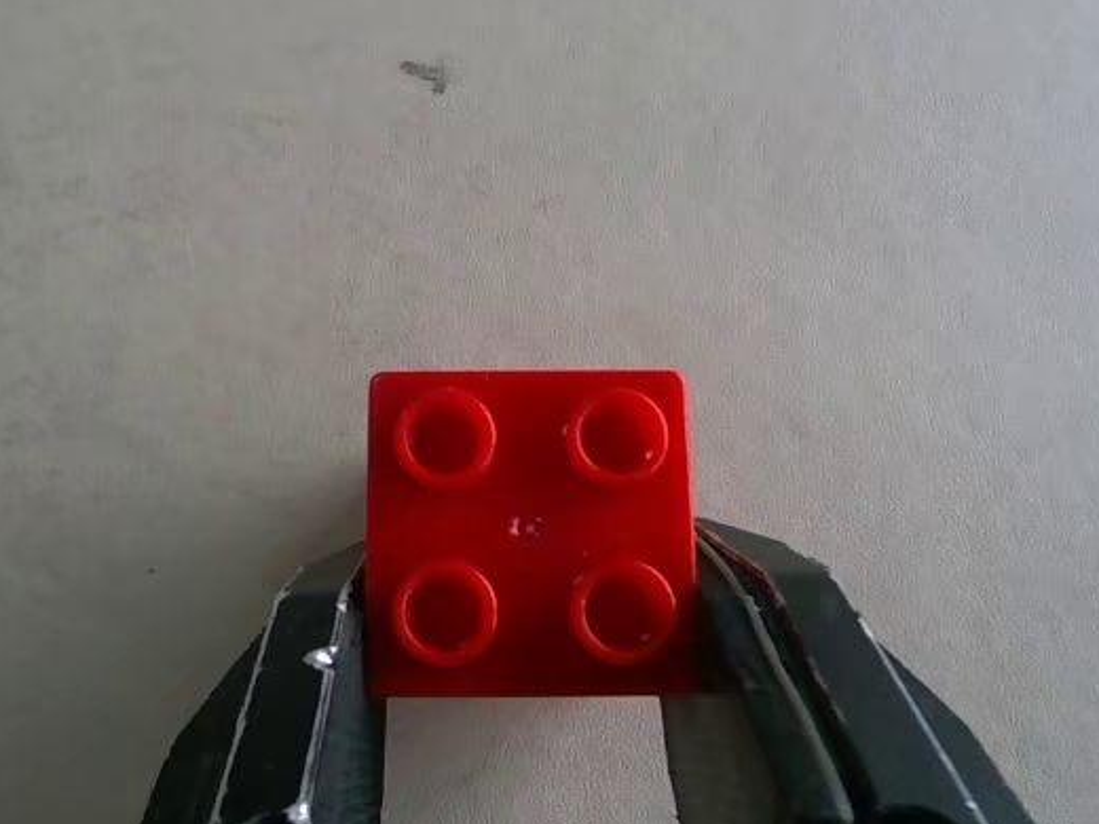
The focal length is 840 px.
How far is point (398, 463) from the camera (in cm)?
8.1
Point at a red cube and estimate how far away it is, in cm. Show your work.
Pixel: (533, 527)
Endpoints: (368, 534), (691, 532)
Apparent size = √((691 - 368)² + (534 - 532)²) = 323 px
Actual size ≈ 3.1 cm
Distance = focal length × actual size / apparent size = 840 × 3.1 / 323 = 8.1 cm
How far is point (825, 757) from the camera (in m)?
0.059
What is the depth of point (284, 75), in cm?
12.4
